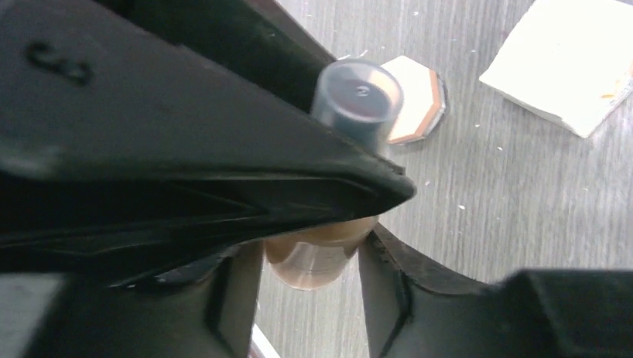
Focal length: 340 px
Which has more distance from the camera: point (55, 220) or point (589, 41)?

point (589, 41)

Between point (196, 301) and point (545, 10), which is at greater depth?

point (545, 10)

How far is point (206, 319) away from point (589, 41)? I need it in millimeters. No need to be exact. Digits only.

204

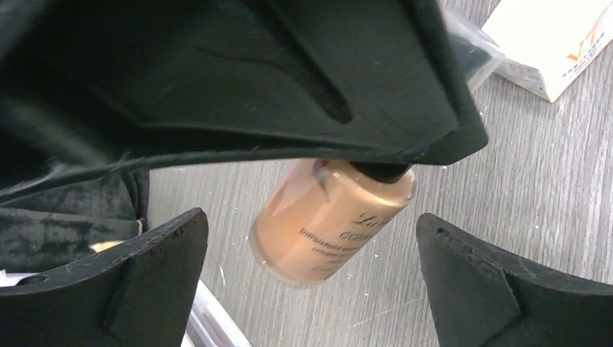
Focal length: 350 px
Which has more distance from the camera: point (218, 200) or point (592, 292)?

point (218, 200)

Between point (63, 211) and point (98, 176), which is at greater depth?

point (63, 211)

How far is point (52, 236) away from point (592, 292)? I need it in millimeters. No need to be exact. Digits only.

544

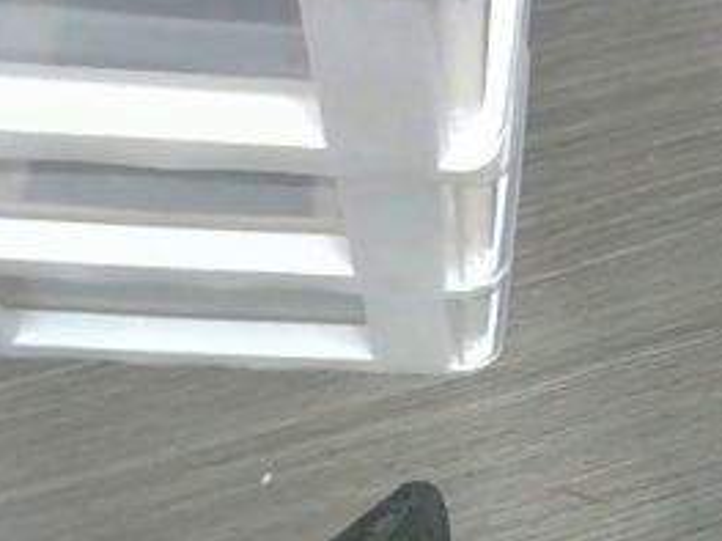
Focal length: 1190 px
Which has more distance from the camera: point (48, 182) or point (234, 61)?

point (48, 182)

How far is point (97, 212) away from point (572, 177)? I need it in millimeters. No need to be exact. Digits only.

166

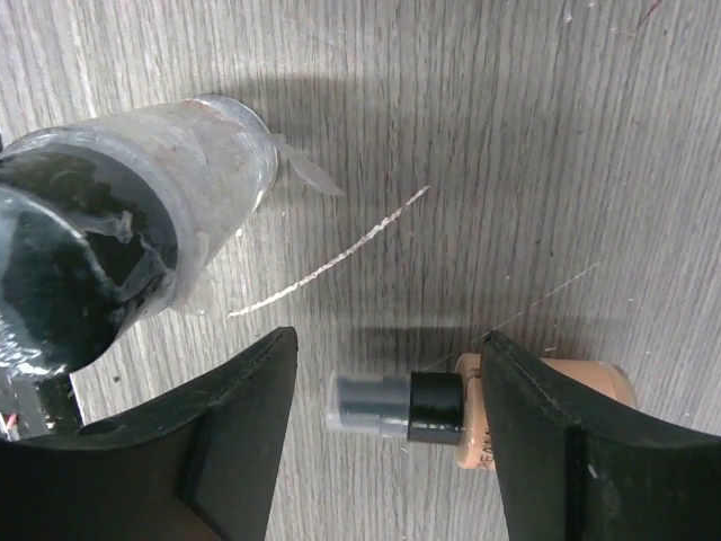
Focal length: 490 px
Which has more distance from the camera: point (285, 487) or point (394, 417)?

point (285, 487)

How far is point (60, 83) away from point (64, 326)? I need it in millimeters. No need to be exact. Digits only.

106

